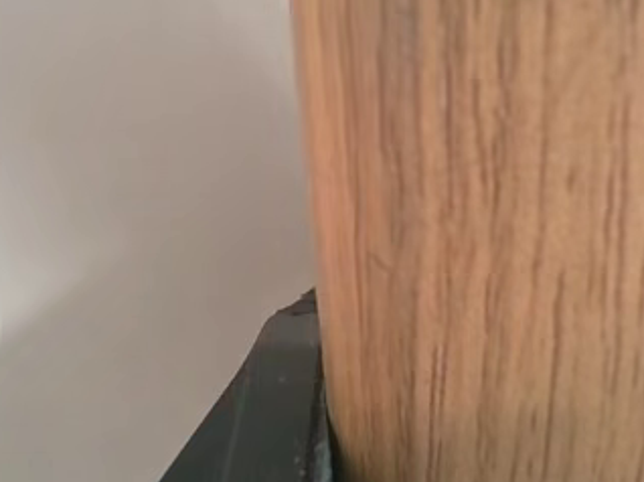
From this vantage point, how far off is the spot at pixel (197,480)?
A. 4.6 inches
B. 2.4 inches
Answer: B
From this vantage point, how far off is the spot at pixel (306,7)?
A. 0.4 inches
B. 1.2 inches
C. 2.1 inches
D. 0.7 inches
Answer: C
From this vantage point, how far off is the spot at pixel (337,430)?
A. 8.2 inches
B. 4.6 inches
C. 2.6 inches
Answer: C
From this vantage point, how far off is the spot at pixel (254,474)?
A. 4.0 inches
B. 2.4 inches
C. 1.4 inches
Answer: B
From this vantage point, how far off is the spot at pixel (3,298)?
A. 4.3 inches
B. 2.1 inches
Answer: A
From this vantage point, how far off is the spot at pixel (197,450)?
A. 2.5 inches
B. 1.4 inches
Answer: A
